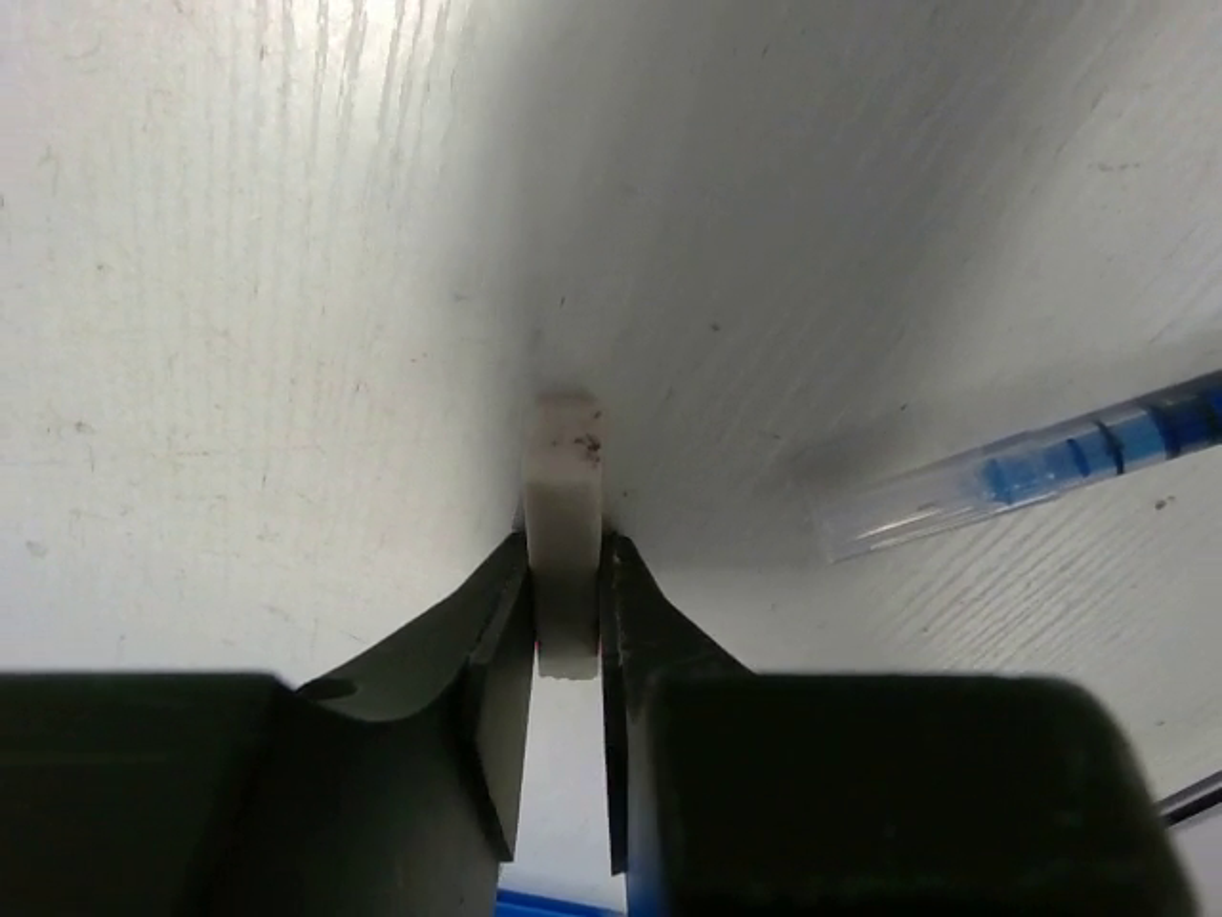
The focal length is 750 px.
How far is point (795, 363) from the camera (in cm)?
11.9
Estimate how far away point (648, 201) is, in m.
0.10
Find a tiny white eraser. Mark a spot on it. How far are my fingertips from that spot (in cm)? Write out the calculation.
Where the fingertips would meet: pixel (569, 550), depth ≈ 14.9 cm
Tiny white eraser: pixel (562, 463), depth ≈ 11.7 cm
Forward = object depth − fingertip depth = 11.7 − 14.9 = -3.2 cm
Right of the fingertips ≈ 0.0 cm
Down from the fingertips ≈ -1.7 cm
Total distance = √(forward² + right² + down²) = √((-3.2)² + 0.0² + (-1.7)²) = 3.6 cm
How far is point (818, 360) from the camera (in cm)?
11.9
